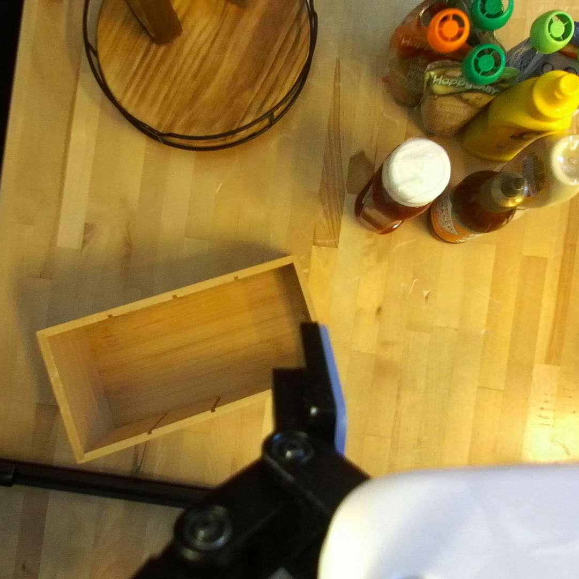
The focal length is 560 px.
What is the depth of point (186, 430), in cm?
61.8
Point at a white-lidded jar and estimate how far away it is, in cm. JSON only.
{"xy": [408, 182], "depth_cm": 46.5}
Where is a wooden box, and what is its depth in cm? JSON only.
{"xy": [158, 362], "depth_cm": 61.4}
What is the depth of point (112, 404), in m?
0.61
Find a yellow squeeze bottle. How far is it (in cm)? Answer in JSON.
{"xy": [530, 111], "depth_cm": 48.7}
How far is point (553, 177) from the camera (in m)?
0.48
